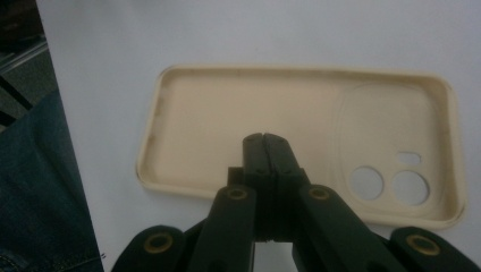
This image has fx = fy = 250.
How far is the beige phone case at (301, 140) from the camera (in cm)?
13.8
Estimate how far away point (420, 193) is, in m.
0.125
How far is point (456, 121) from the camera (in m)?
0.130
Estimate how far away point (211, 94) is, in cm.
16.0
